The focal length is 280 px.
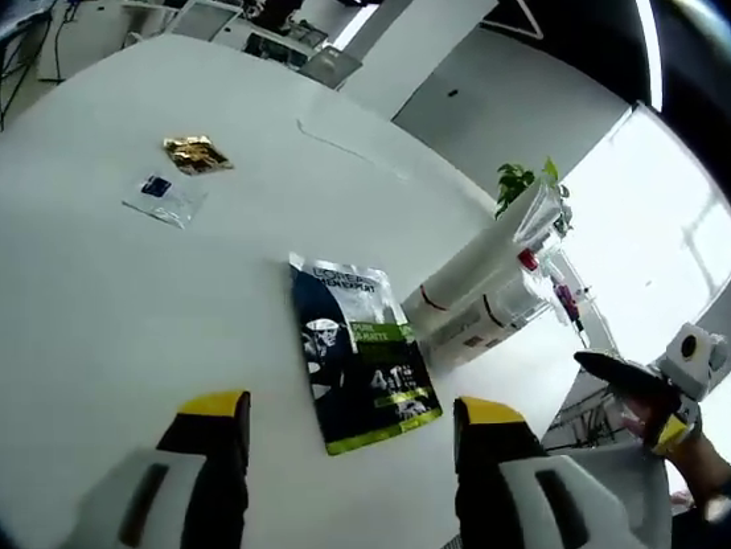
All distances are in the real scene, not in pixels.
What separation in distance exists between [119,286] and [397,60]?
3.03 metres

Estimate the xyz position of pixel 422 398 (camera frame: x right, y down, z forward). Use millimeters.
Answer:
(50, 106, 219)

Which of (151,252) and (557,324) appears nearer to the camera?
(151,252)

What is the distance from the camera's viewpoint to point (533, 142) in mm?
2164

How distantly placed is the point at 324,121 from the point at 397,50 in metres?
2.48

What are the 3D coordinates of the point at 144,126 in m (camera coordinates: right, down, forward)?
(-0.248, -0.169, 0.207)

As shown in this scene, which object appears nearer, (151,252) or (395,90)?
(151,252)

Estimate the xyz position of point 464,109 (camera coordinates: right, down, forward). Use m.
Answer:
(1.178, -1.924, 2.700)

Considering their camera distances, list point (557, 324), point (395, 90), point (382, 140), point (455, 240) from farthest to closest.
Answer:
point (395, 90) > point (557, 324) > point (382, 140) > point (455, 240)

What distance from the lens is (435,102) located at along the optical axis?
296.3 cm

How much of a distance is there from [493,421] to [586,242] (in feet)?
8.44

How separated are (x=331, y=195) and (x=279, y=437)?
0.28m

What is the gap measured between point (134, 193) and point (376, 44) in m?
2.82

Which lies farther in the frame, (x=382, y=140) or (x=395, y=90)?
(x=395, y=90)

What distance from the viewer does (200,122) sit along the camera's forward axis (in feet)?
0.90

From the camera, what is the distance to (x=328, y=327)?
0.21 m

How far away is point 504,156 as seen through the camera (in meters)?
2.40

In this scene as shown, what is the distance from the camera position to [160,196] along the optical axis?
0.18 m

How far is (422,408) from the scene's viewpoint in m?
0.21

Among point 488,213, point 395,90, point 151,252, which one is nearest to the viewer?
point 151,252

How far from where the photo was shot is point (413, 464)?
17.3 cm

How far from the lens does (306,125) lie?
0.46 meters

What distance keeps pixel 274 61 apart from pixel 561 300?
98.57 inches
